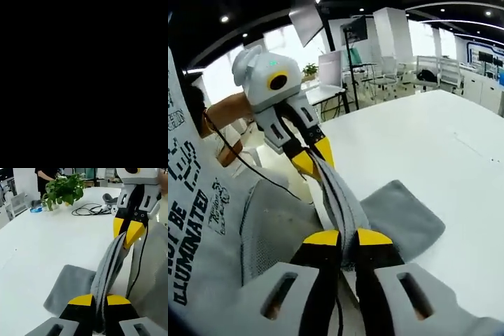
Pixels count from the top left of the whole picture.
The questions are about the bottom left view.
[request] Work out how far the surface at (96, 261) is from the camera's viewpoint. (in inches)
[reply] Approximately 15.7in.
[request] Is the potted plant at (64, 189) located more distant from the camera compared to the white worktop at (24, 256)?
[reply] Yes.
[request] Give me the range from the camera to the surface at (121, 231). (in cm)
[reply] Approximately 16.9cm.
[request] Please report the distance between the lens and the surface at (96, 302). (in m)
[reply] Approximately 0.099m.
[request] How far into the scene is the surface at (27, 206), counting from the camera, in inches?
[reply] Approximately 93.0in.
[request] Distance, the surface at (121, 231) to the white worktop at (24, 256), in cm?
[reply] Approximately 48.3cm.
